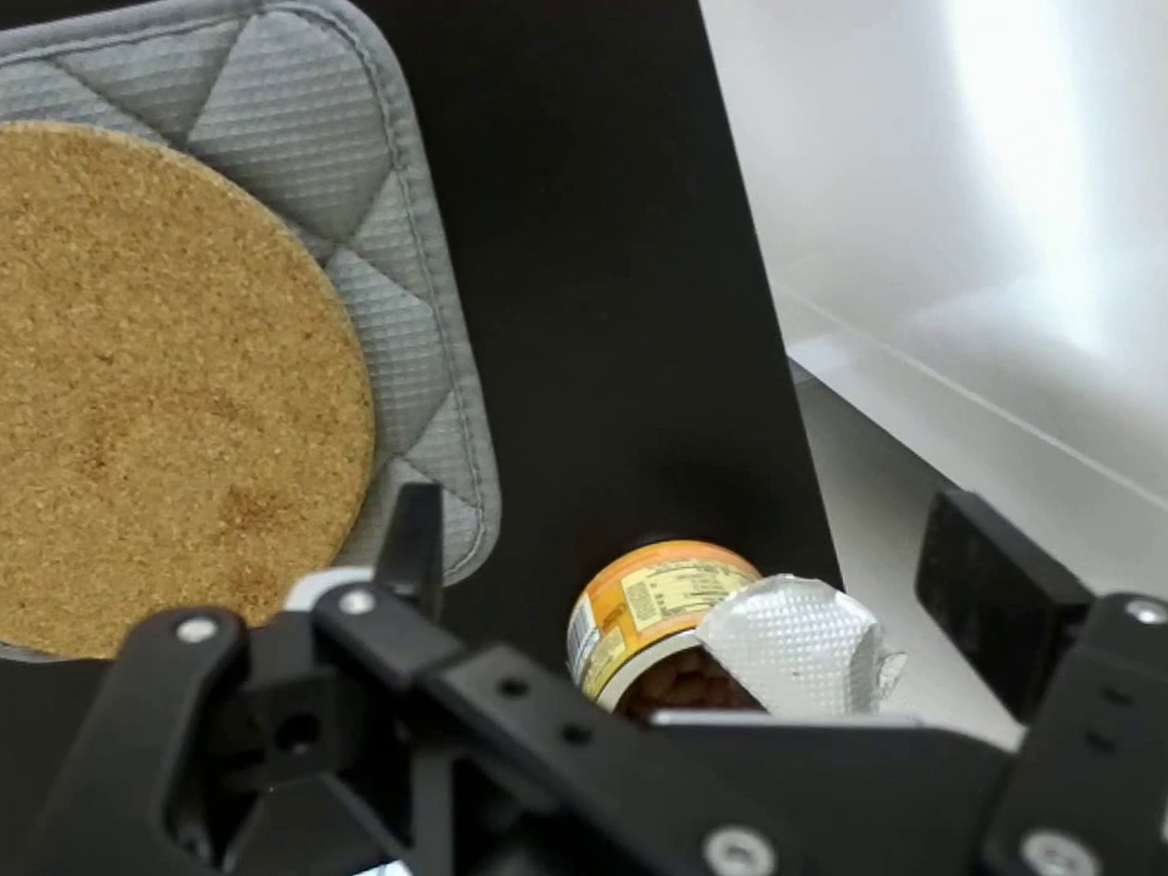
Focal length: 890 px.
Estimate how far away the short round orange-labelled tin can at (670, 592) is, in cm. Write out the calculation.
Actual size ≈ 7.3 cm
Opposite edges: (570, 666), (729, 550)
Size in the image = sqrt((729 - 570)^2 + (666 - 550)^2) = 197 px
Depth = focal length * actual size / size in the image = 890 * 7.3 / 197 = 33.0 cm
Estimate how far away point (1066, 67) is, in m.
0.309
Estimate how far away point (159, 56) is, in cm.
25.9
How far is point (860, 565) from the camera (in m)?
0.694
